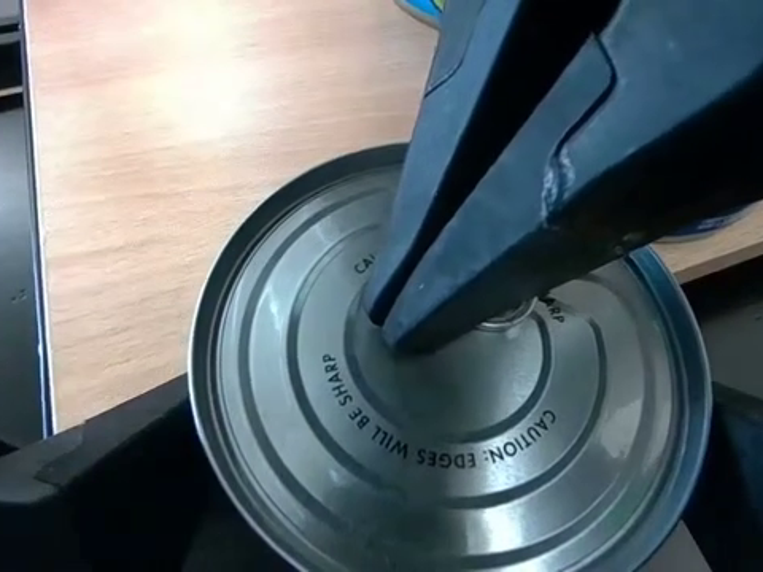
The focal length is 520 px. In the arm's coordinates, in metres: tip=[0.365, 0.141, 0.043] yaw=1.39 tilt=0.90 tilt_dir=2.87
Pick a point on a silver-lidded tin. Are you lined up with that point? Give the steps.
Silver-lidded tin: pixel (499, 453)
Going straight down, the gripper lands at: (436, 380)
Error right in the picture ≈ 0.004 m
Error up in the picture ≈ -0.021 m
Picture right, in the arm's axes = (cos(yaw), sin(yaw)) = (cos(1.39), sin(1.39)) = (0.180, 0.984)
Picture up, in the arm's axes = (-sin(yaw), cos(yaw)) = (-0.984, 0.180)
Move = error right · picture right + error up · picture up = 0.004 · (0.180, 0.984) + (-0.021) · (-0.984, 0.180) = (0.021, 0.000) m
Goal = tip + move = (0.365, 0.141) + (0.021, 0.000) = (0.386, 0.141) m
Distance to move = √(0.021² + 0.000²) = 0.021 m
Lined up (within 0.02 m)? 0.021 ≥ 0.02, so no
